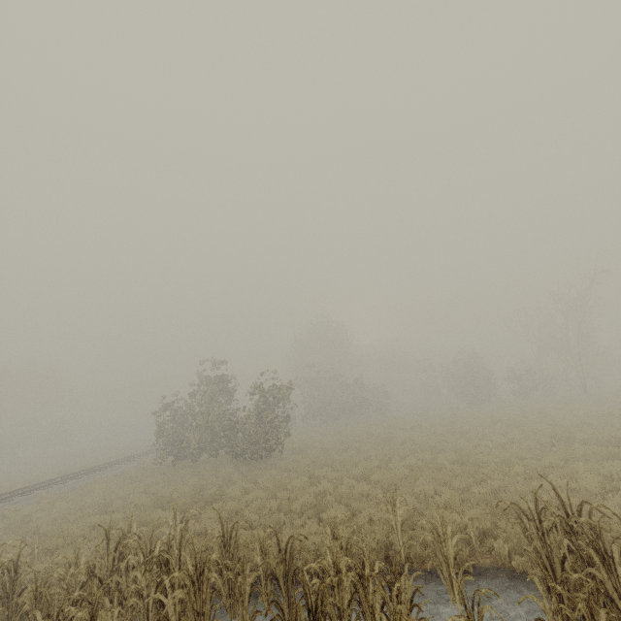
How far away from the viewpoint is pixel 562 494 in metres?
7.73

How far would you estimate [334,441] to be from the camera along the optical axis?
23219mm

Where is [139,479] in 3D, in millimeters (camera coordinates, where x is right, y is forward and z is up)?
(-10256, 18594, -10139)

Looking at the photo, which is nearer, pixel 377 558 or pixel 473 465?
pixel 377 558

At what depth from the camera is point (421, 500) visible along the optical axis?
9.82 meters

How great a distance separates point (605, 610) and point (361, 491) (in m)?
8.01

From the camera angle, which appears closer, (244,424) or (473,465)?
(473,465)

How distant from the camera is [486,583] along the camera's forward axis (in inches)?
231

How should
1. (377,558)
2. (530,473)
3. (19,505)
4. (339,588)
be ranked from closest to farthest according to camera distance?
(339,588) < (377,558) < (530,473) < (19,505)

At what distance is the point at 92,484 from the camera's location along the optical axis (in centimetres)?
1888

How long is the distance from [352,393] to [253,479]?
2353 cm

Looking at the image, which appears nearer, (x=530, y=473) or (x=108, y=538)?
(x=108, y=538)

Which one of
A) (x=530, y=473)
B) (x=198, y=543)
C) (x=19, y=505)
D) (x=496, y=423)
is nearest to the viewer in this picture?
(x=198, y=543)

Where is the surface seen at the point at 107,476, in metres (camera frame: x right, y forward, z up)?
(-13.12, 20.05, -10.74)

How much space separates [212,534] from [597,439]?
15.9 m

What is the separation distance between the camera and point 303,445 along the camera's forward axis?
2328cm

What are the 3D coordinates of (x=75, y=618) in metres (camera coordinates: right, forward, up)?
(-3.12, 4.12, -4.09)
